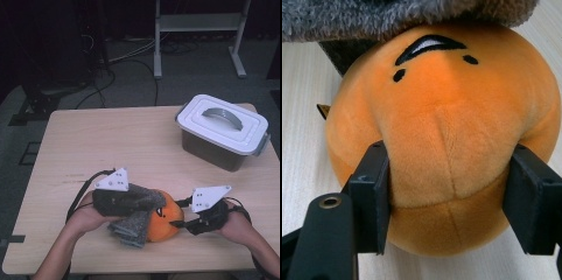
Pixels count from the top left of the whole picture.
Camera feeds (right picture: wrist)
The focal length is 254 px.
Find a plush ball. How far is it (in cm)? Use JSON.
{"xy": [442, 99], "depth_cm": 7.6}
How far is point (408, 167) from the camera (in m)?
0.08
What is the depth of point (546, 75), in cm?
9.8
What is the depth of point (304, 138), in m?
0.19
